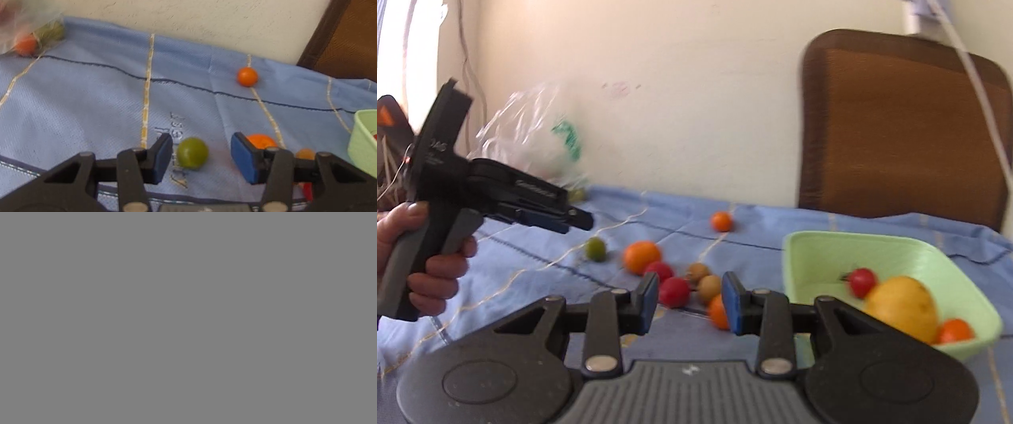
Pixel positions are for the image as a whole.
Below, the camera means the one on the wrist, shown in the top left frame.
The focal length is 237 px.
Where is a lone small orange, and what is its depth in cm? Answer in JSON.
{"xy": [247, 76], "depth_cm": 35.4}
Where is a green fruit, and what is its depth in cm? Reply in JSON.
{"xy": [192, 153], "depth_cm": 18.9}
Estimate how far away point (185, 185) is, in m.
0.18
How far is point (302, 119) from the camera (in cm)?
32.2
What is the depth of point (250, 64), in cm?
38.3
